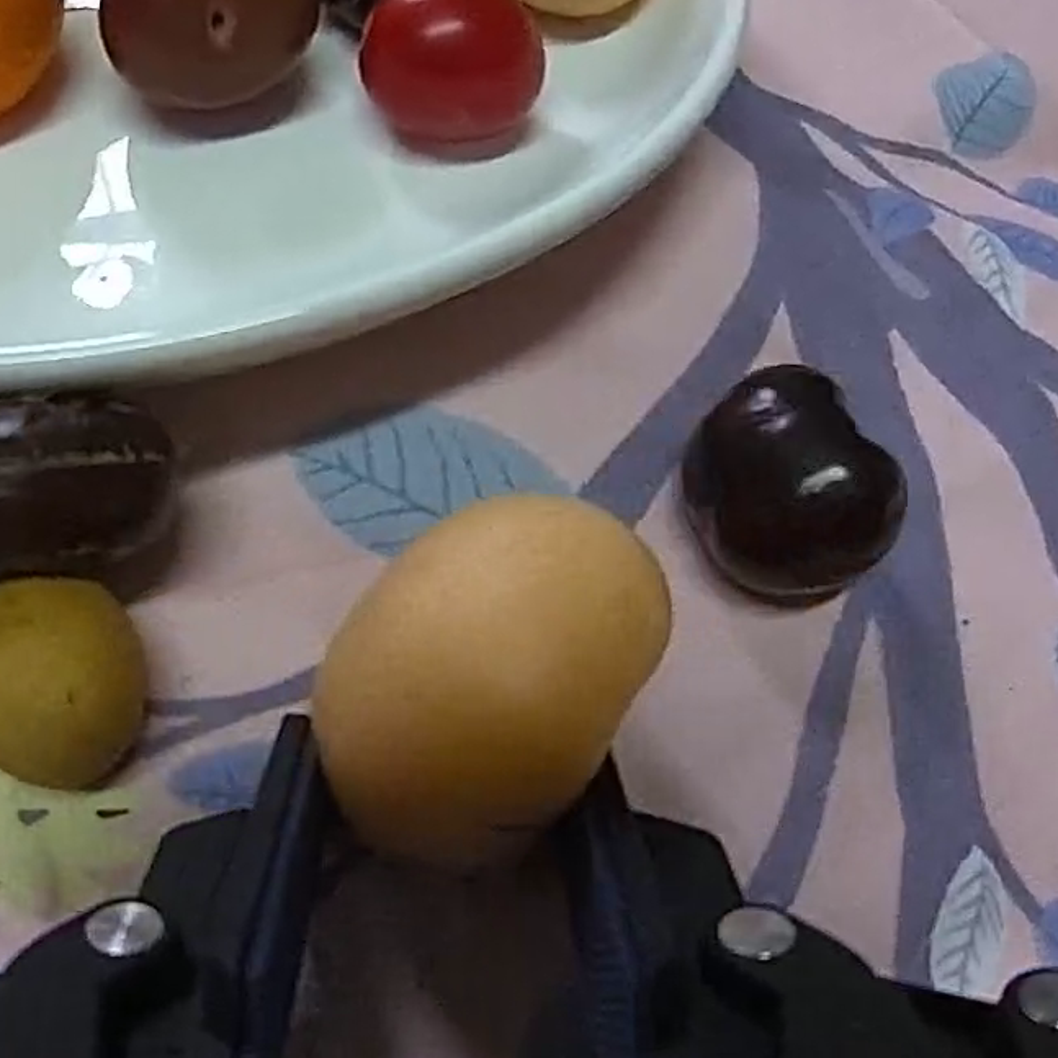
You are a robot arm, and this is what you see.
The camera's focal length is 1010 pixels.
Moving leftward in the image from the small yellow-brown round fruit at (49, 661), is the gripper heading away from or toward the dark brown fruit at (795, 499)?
Away from.
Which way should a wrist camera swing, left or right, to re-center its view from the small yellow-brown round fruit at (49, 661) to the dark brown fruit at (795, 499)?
Right.
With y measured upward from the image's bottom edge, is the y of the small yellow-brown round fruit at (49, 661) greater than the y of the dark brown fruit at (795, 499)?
No.
